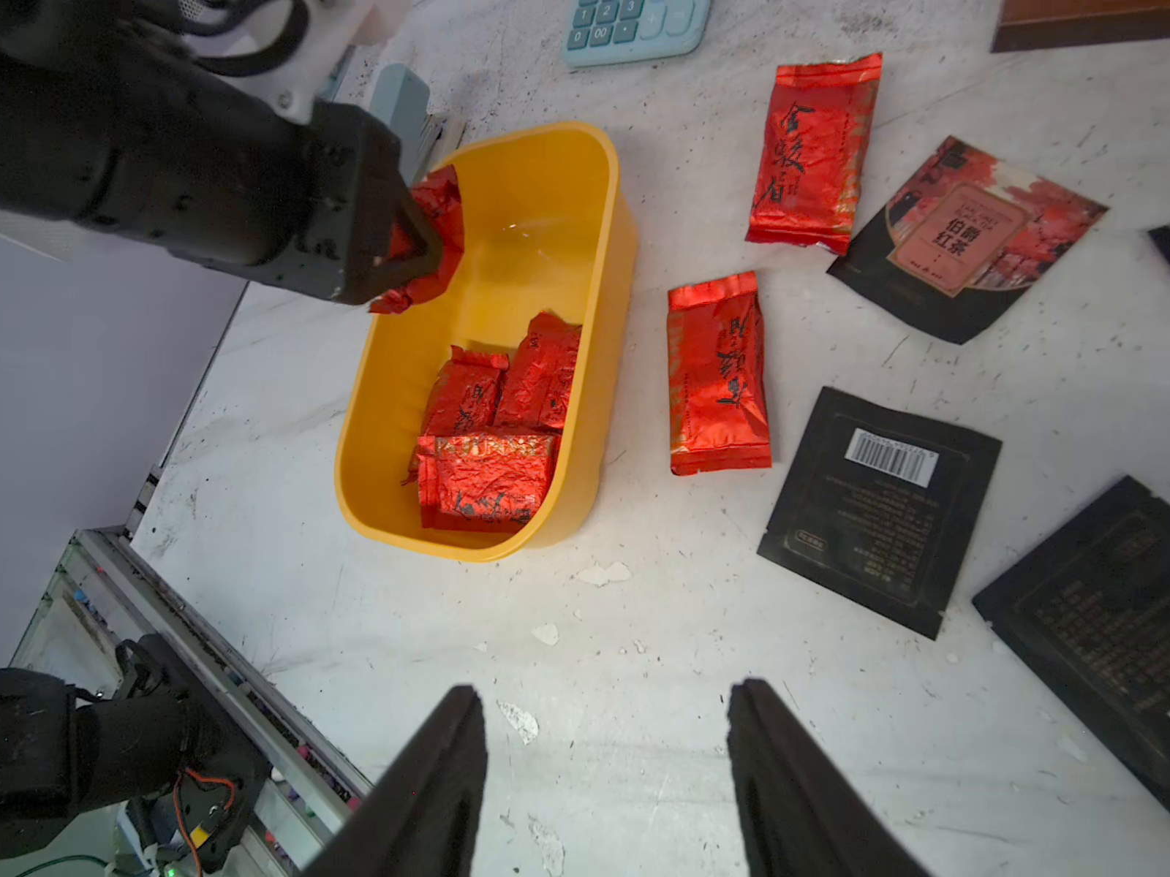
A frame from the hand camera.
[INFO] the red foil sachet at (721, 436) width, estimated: 5.2 cm.
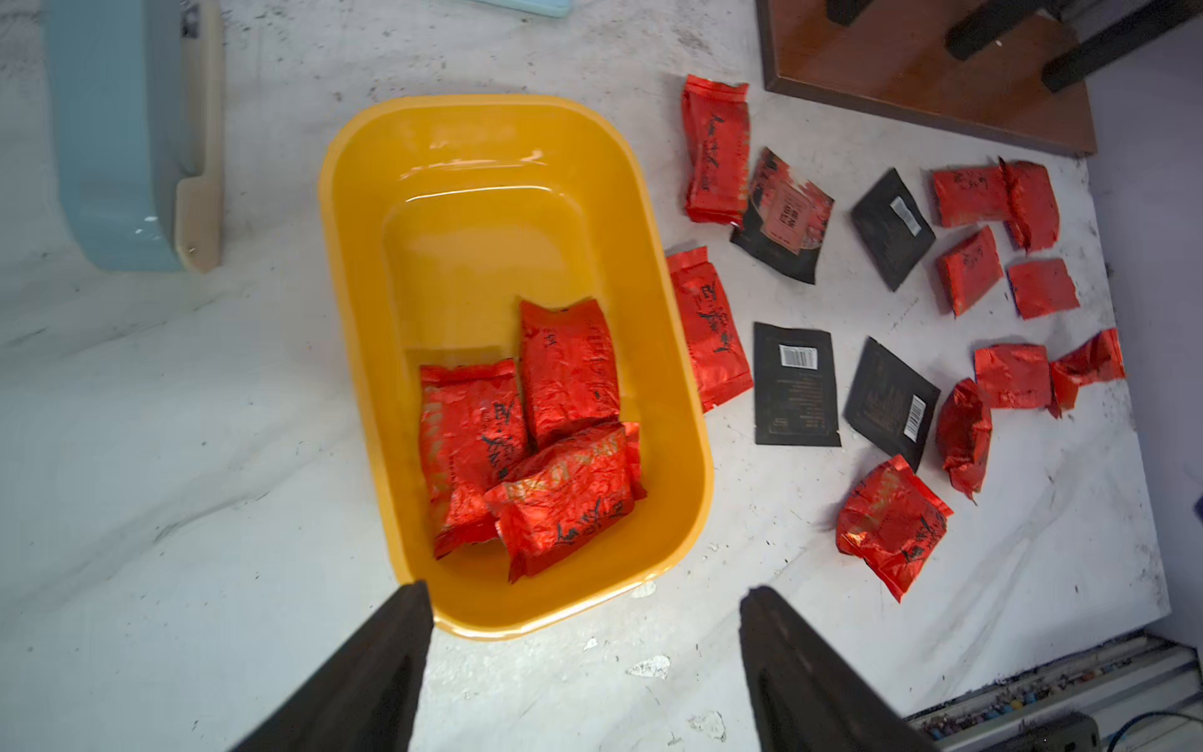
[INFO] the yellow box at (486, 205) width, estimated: 16.3 cm.
